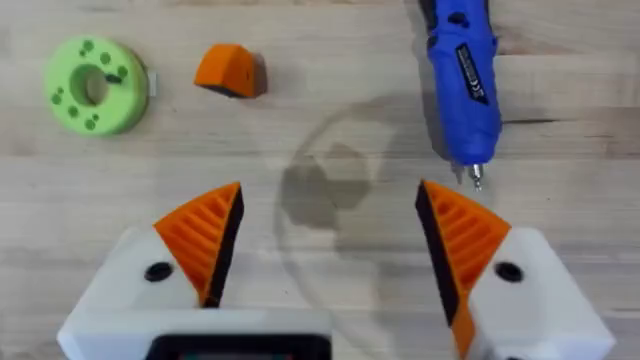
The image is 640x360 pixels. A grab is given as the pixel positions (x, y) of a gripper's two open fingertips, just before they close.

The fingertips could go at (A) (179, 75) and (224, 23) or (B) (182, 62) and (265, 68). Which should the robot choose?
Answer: B

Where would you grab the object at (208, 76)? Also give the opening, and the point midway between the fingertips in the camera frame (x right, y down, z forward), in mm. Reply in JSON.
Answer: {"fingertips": [[185, 63], [262, 83]], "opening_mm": 62, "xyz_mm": [-78, -78, 282]}

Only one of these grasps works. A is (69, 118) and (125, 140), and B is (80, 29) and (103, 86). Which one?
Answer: B

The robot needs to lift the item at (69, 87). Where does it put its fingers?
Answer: [[101, 85], [108, 29]]

